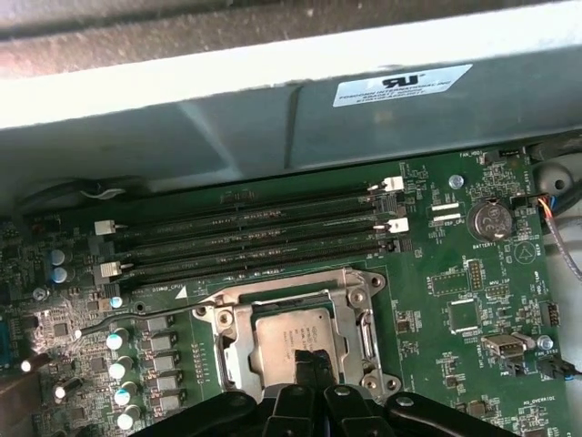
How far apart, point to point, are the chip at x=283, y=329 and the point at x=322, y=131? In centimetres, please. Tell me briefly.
Close to 10.6 centimeters.
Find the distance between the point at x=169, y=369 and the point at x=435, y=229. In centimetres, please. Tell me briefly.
About 15.9 centimeters.
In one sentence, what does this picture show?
A black gripper is positioned over the processor socket of a green motherboard, with long black memory slots beside it and a grey metal case wall behind.
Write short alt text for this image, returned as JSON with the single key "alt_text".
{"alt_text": "A black gripper reaching over a processor socket on a green circuit board inside a metal case"}
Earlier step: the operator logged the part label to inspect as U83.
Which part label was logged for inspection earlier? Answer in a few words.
Part label U83
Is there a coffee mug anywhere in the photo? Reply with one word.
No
